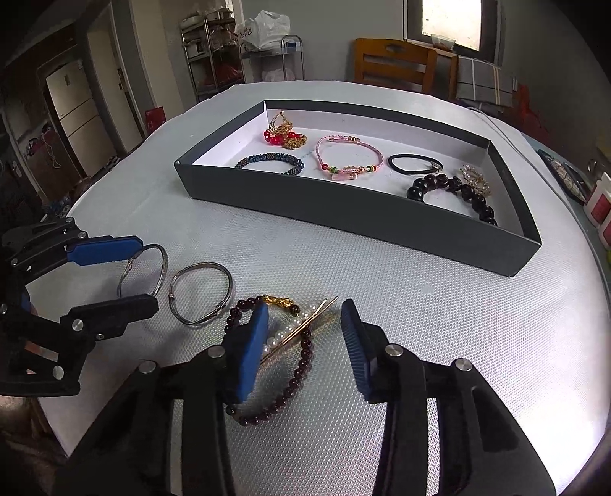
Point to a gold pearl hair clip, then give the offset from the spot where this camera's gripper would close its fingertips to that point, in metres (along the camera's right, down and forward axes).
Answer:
(301, 327), offset (-0.002, 0.004, -0.011)

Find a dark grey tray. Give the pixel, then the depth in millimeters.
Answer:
(359, 221), 150 millimeters

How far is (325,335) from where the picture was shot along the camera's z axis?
12.0cm

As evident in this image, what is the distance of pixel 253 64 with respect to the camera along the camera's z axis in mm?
1066

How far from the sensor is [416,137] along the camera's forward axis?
0.229 m

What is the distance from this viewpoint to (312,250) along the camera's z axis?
0.156 m

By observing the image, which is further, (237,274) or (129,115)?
(129,115)

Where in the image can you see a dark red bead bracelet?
(294,382)

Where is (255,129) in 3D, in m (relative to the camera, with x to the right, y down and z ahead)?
(-0.060, -0.155, 0.268)

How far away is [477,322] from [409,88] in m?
1.188

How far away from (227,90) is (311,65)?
792 millimetres

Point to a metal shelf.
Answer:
(209, 52)

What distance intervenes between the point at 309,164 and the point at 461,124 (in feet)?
1.070

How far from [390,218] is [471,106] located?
1.108m

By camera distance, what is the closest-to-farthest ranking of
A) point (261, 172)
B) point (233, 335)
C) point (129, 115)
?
point (233, 335), point (261, 172), point (129, 115)

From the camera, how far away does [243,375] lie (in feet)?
0.234

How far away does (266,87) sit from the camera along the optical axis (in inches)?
18.80

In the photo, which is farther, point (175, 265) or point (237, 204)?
point (237, 204)

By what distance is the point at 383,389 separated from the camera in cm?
6.0

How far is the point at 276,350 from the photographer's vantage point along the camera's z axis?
0.373ft

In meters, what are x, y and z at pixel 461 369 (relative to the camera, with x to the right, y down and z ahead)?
(0.054, 0.041, 0.059)
